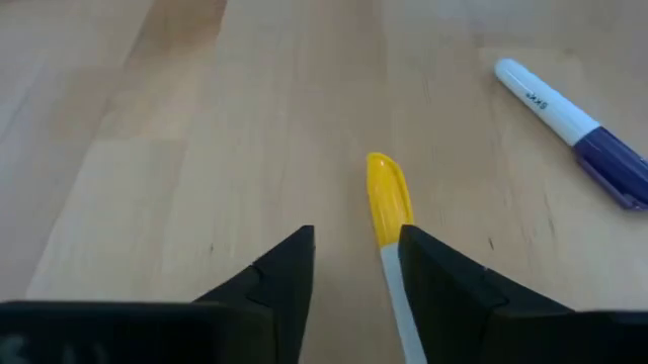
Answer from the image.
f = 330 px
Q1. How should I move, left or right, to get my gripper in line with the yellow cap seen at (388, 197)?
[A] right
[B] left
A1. [A]

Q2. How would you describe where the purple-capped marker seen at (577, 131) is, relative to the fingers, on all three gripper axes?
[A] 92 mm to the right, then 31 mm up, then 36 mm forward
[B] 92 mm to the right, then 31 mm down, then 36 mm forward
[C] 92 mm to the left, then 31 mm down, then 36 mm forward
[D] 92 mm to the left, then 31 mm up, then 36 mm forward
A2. [A]

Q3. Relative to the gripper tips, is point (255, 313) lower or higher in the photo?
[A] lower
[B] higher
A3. [A]

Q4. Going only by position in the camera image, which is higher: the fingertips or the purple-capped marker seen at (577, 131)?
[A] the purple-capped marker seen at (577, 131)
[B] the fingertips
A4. [A]

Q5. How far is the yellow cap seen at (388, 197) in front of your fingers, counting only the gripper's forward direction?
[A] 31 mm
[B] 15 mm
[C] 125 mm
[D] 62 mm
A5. [B]

